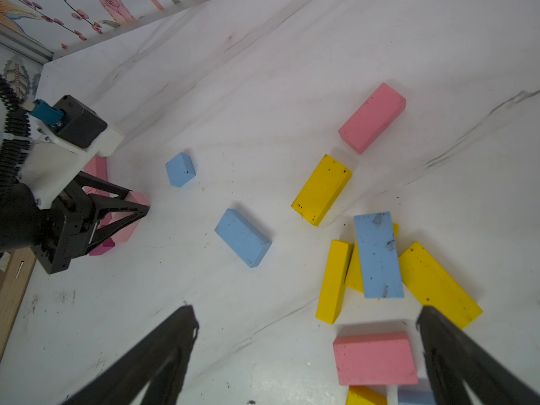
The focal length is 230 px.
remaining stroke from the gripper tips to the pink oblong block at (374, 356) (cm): 5
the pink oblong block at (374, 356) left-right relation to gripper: right
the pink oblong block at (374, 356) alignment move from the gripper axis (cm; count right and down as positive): [5, 10]
